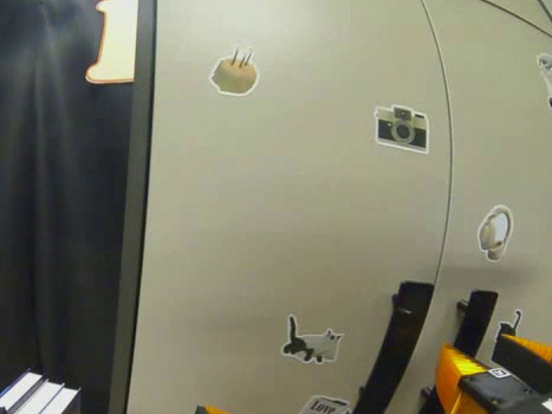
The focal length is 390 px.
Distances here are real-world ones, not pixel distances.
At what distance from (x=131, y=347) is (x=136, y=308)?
0.042 metres

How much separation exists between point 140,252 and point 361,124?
214 mm

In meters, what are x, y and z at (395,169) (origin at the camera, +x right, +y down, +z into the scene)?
(0.101, -0.035, 0.302)

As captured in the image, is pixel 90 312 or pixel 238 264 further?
pixel 90 312

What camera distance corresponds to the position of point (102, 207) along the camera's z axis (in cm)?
86.0

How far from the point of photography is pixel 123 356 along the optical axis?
280 millimetres

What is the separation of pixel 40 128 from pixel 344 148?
34.98 inches

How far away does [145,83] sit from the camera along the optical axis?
283 mm

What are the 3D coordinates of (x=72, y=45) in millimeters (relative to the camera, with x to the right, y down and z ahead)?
(-516, -548, 882)

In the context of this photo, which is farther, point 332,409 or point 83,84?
point 83,84

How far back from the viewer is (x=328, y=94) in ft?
0.973

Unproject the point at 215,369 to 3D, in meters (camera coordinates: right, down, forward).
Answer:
(-0.041, 0.154, 0.291)

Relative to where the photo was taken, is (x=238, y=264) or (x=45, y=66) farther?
(x=45, y=66)

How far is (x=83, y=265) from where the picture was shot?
2.792 feet

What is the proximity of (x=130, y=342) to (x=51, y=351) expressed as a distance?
2.558 ft

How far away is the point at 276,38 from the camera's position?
0.294 m

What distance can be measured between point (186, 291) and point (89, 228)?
69.3 centimetres

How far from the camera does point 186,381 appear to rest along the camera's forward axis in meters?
0.290

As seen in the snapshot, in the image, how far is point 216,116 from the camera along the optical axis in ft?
0.944

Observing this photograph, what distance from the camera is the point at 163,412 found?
291mm

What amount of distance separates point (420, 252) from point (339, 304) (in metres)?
0.085
